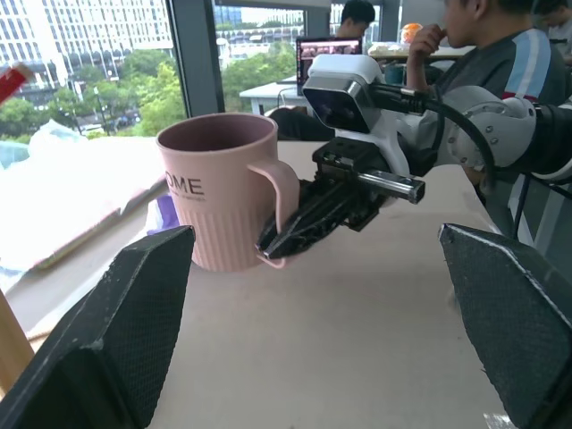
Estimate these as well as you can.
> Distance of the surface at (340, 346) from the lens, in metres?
0.253 metres, roughly.
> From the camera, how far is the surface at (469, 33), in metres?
Estimated at 0.914 metres.
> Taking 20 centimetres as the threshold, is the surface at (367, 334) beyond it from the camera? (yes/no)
yes
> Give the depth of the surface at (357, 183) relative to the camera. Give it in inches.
About 9.7 inches.
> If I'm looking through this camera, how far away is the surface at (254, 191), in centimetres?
It's 23.3 centimetres away.
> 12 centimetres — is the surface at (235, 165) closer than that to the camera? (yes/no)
no
